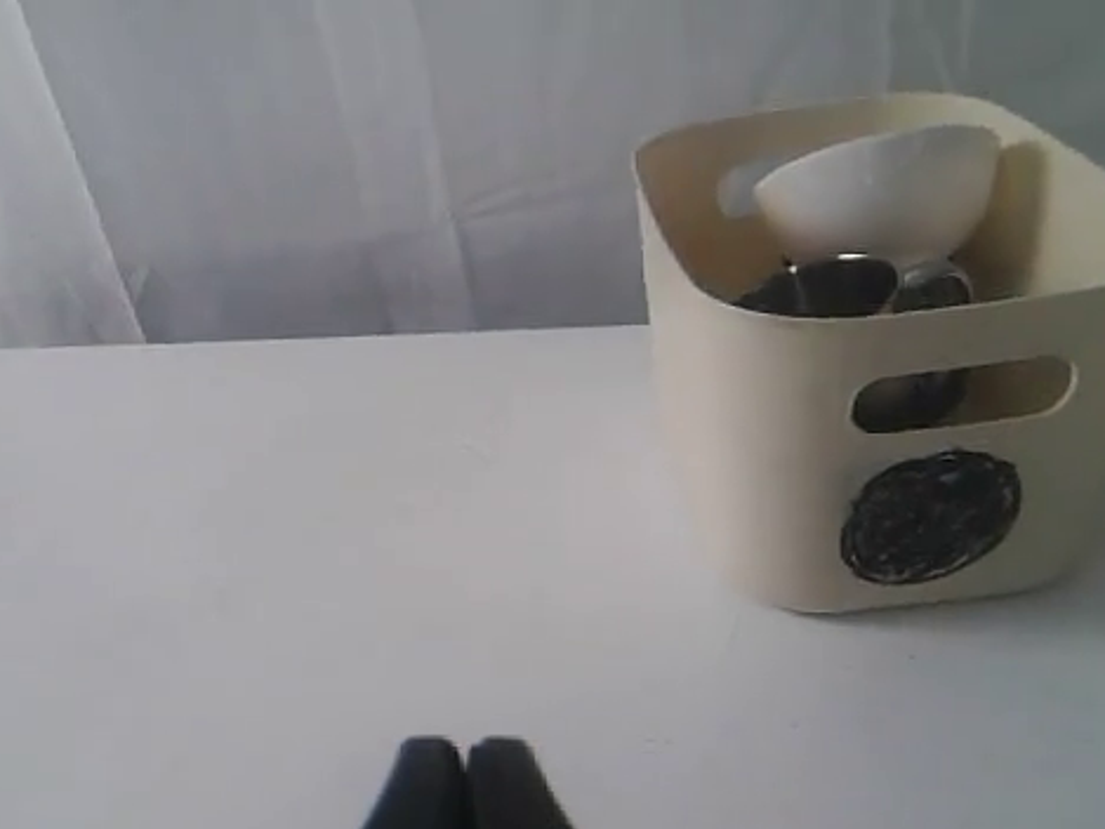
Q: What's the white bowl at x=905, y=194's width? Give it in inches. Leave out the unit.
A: 2.2
